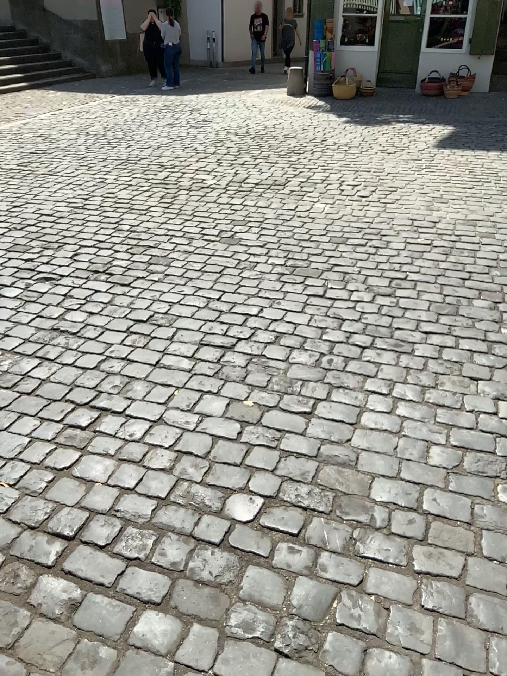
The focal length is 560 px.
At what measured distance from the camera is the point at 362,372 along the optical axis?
2672mm

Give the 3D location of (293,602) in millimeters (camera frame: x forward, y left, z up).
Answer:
(1671, -115, -791)

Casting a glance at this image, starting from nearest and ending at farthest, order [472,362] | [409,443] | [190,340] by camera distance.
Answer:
[409,443], [472,362], [190,340]

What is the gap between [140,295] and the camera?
3438mm

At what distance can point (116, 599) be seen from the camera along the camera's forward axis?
167cm

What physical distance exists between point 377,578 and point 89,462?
114 cm

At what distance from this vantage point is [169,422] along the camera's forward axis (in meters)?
2.38

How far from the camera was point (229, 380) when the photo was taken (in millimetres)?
2645

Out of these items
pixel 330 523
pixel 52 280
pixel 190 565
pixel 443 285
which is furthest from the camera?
pixel 52 280

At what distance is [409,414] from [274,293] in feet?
4.23

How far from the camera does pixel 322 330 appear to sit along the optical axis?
3016 mm

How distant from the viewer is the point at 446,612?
5.35 ft

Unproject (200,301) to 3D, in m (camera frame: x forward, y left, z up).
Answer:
(3.34, 0.32, 0.21)

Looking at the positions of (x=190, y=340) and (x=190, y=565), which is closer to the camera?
(x=190, y=565)

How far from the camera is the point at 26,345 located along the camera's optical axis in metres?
2.99

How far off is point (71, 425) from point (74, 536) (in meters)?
0.60

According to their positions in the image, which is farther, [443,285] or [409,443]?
[443,285]

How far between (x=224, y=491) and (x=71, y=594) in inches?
23.9

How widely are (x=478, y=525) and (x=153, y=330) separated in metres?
1.88

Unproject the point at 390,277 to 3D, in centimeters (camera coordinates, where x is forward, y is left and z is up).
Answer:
(355, -86, 37)

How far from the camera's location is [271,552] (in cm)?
182

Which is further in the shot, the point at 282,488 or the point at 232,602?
the point at 282,488

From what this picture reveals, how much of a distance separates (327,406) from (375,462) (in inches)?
14.8
